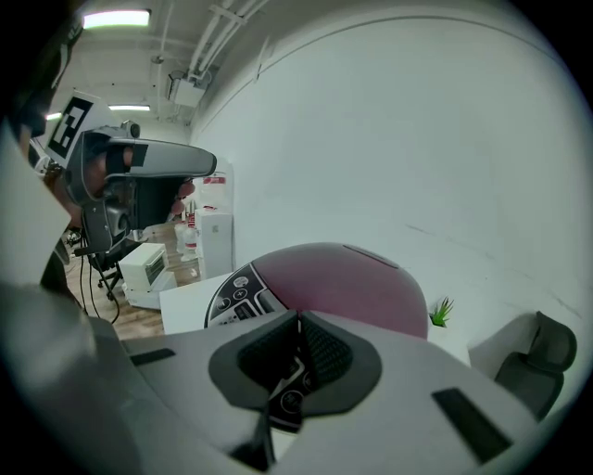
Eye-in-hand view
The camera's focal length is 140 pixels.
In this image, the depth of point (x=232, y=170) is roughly 115.9 cm.
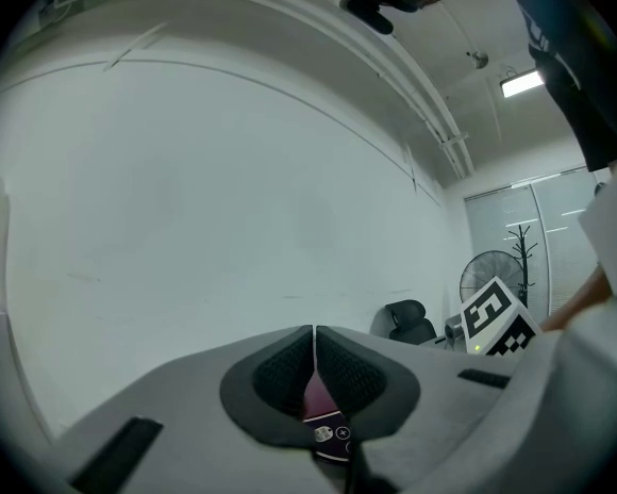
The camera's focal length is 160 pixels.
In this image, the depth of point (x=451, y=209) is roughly 200.8 cm.
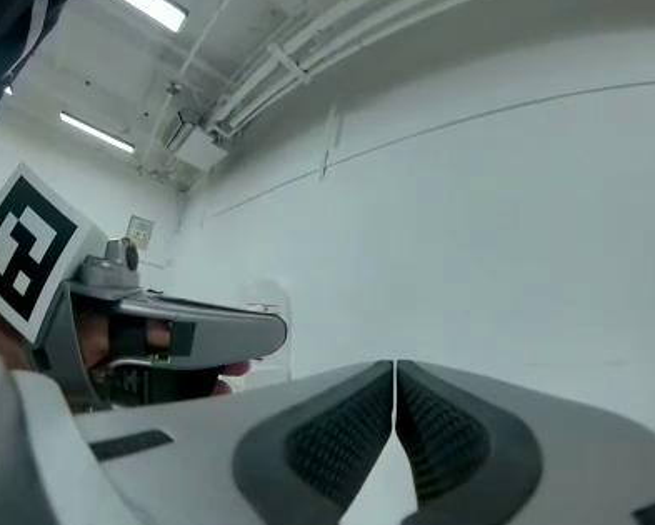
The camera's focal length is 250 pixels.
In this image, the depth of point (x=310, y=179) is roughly 183.8 cm.
